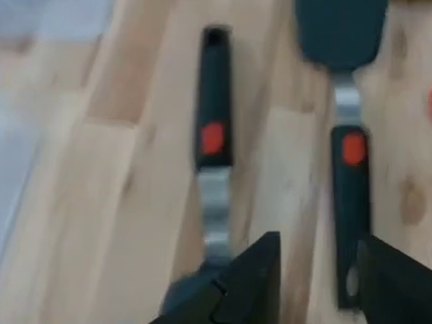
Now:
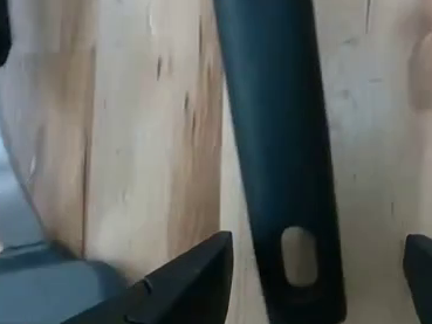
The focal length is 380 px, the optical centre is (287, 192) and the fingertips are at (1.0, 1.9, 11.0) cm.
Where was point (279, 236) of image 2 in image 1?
[347, 271]
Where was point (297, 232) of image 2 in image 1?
[353, 269]
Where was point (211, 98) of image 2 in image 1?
[313, 201]
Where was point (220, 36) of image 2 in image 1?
[333, 172]
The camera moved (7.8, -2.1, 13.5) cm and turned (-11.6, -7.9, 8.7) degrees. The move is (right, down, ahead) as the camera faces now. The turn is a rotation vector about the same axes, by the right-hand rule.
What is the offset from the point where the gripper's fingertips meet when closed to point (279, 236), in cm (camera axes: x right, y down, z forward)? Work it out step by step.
Same point in image 1: (347, 271)
Lens distortion: small
With the camera's turn undone = (347, 271) rotated by (11.6, 7.9, -8.7) degrees = (406, 180)
Disparity in x = 406 - 279 = 127 px
Pixels from centre = 406 - 287 = 119 px
Depth = (focal length * move right - pixels from centre * move ahead) / disparity = (380 * 7.8 - 119 * 13.5) / 127 = (2964 - 1606.5) / 127 = 1357.5 / 127 = 10.7 cm
Right of the camera = (x - centre x) * depth / focal length = (279 - 287) * 10.7 / 380 = -0.2 cm
Down from the camera = (y - centre y) * depth / focal length = (236 - 192) * 10.7 / 380 = 1.2 cm
Offset = (right, down, depth) - fingertips = (-0.2, 1.2, 10.7) - (1.0, 1.9, 11.0) = (-1.2, -0.7, -0.3) cm
Would the fingertips close on that exact spot? yes
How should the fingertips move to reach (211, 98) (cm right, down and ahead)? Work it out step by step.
Same point in image 1: (313, 201)
Lens distortion: small
With the camera's turn undone = (313, 201) rotated by (11.6, 7.9, -8.7) degrees = (362, 115)
Disparity in x = 362 - 211 = 151 px
Pixels from centre = 362 - 287 = 75 px
Depth = (focal length * move right - pixels from centre * move ahead) / disparity = (380 * 7.8 - 75 * 13.5) / 151 = (2964 - 1012.5) / 151 = 1951.5 / 151 = 12.9 cm
Right of the camera = (x - centre x) * depth / focal length = (211 - 287) * 12.9 / 380 = -2.6 cm
Down from the camera = (y - centre y) * depth / focal length = (98 - 192) * 12.9 / 380 = -3.2 cm
Offset = (right, down, depth) - fingertips = (-2.6, -3.2, 12.9) - (1.0, 1.9, 11.0) = (-3.6, -5.1, 1.9) cm
Would the fingertips close on that exact spot? no
